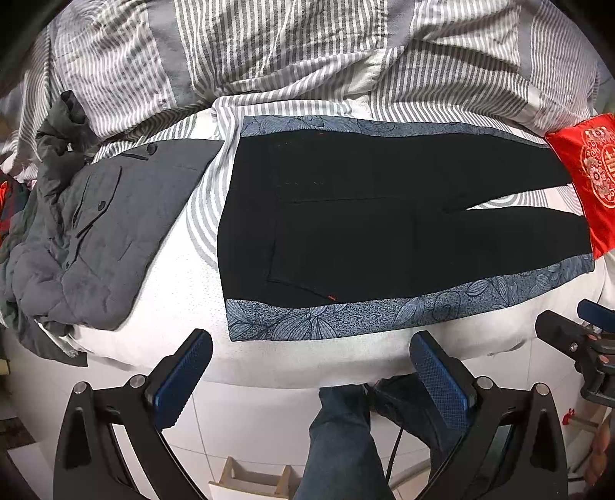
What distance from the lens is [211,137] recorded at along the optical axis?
1.167ft

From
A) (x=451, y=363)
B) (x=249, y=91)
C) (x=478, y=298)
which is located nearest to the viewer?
(x=451, y=363)

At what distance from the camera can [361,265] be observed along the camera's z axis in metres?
0.276

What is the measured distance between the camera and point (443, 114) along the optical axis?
1.236 feet

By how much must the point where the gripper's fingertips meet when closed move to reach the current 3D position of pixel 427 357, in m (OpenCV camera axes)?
(0.052, 0.007, -0.044)

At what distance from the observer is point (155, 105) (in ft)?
1.037

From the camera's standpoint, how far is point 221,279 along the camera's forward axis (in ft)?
0.918

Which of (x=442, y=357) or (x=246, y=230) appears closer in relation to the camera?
(x=442, y=357)

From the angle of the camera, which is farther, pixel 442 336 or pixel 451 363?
pixel 442 336

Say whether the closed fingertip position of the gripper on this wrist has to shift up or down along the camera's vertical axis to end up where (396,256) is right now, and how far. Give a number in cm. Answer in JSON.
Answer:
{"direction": "up", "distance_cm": 3.9}

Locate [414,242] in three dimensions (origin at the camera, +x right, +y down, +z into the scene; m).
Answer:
(0.134, -0.022, 0.277)

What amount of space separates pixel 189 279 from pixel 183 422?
0.852 m

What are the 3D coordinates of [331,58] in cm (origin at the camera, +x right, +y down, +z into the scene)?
(4.1, -34.8, 29.7)

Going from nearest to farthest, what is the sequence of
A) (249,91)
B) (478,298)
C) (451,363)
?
(451,363) < (478,298) < (249,91)

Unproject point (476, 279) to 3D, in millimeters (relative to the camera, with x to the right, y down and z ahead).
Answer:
(235, 27, 268)

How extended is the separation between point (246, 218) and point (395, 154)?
253 mm

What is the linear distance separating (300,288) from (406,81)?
0.438 m

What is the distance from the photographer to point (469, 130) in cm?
34.1

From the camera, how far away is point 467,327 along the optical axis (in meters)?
0.279

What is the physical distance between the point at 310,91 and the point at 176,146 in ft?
0.869

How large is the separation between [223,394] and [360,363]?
2.221 feet

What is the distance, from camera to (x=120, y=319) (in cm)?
28.2

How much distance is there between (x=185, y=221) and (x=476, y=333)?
46.8 cm

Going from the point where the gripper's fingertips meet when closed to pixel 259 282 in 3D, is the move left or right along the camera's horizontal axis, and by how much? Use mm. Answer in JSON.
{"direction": "left", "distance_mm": 57}

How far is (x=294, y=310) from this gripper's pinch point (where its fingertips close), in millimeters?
145

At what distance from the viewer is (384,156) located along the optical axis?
333 millimetres
